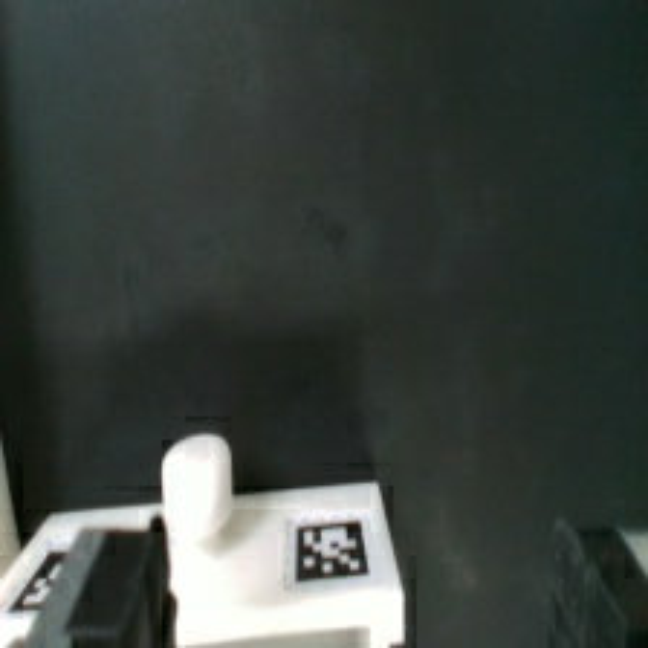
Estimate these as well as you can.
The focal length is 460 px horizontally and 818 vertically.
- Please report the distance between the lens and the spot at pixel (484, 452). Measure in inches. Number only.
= 6.4
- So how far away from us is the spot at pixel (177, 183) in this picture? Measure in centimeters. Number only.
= 14.5
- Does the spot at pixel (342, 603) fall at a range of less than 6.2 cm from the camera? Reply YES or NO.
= NO
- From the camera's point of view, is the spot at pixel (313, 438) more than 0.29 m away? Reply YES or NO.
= NO
